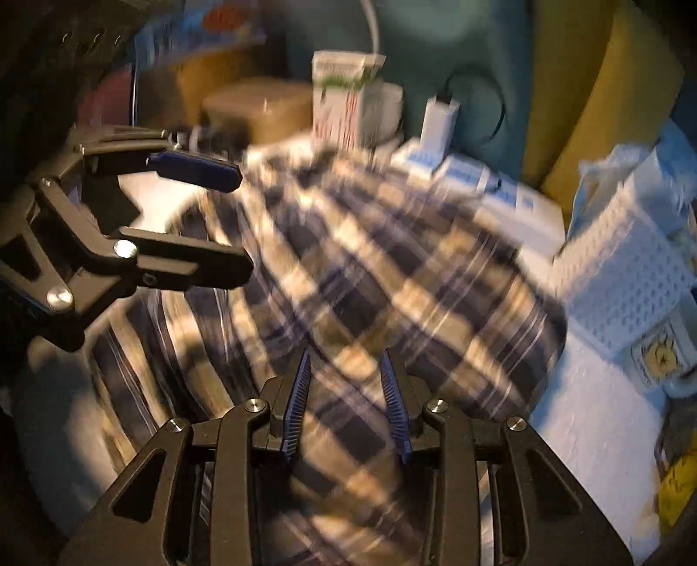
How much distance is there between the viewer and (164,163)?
0.086 metres

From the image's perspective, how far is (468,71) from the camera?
0.159m

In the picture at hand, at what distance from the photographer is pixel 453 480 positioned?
44 mm

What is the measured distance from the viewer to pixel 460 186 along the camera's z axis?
0.216m

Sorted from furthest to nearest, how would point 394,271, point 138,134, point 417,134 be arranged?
point 417,134 → point 394,271 → point 138,134

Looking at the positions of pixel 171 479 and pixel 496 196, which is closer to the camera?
pixel 171 479

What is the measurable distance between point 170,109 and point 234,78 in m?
0.112

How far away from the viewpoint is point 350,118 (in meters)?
0.232

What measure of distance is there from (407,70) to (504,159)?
0.436 ft

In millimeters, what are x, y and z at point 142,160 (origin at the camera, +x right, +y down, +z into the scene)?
(-81, -50, 77)

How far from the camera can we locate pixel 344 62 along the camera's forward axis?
0.609 ft

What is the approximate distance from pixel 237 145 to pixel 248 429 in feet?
1.072

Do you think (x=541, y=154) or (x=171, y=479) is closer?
(x=171, y=479)

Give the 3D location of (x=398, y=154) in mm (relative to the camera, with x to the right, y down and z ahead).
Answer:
(55, -131, 244)

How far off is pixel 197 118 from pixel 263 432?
422 millimetres

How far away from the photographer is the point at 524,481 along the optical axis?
40mm

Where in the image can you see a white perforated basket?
(627, 261)

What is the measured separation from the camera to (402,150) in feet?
0.811

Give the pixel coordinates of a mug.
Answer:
(667, 357)
